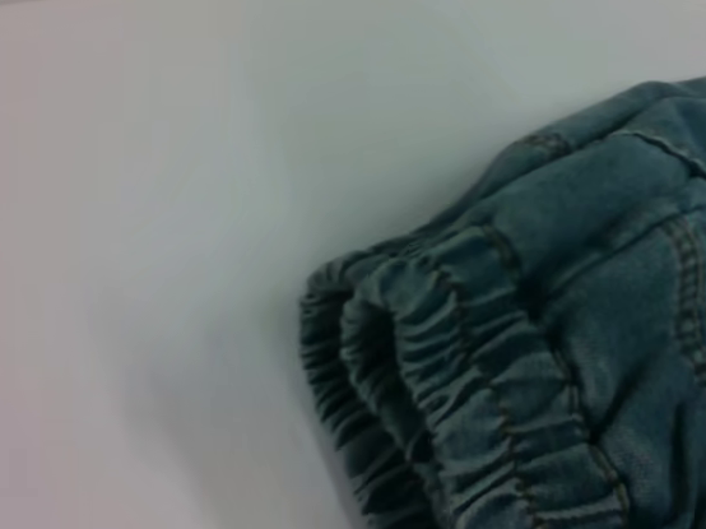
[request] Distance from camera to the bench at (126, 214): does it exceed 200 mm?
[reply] yes
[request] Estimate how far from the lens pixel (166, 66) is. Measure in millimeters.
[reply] 290 mm
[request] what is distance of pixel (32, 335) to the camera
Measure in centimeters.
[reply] 22 cm
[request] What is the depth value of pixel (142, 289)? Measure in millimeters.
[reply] 240 mm
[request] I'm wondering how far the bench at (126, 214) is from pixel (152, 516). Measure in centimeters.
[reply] 10 cm
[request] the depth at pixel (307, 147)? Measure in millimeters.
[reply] 281 mm
